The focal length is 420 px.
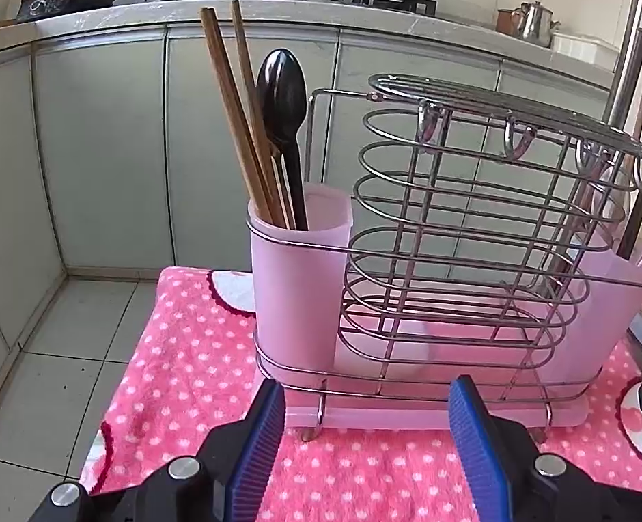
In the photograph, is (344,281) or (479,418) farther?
(344,281)

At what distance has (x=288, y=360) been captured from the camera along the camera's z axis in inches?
10.68

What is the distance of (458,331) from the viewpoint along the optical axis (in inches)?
13.51

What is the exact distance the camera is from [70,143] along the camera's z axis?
92.7cm

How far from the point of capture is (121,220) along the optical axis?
41.96 inches

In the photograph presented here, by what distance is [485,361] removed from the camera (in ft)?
1.035

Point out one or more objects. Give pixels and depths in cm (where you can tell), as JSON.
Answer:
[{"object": "black spoon", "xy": [282, 92], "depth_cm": 22.1}, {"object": "wire utensil rack", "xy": [463, 242]}]

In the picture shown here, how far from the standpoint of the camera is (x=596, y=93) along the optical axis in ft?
2.945

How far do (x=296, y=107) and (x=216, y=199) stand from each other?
2.841 ft

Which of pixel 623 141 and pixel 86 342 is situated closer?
pixel 623 141

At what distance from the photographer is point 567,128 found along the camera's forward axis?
0.536ft

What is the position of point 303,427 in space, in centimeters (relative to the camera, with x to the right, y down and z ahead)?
(-1.4, 11.4, 27.4)

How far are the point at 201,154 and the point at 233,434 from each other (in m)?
0.978

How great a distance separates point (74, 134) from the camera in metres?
0.916

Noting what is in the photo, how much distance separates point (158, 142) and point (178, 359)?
774 mm

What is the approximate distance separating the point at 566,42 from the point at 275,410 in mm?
1320

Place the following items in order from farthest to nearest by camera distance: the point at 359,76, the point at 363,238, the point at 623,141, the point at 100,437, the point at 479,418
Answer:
1. the point at 363,238
2. the point at 359,76
3. the point at 100,437
4. the point at 623,141
5. the point at 479,418

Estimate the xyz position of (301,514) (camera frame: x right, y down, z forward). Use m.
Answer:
(-0.017, 0.163, 0.238)
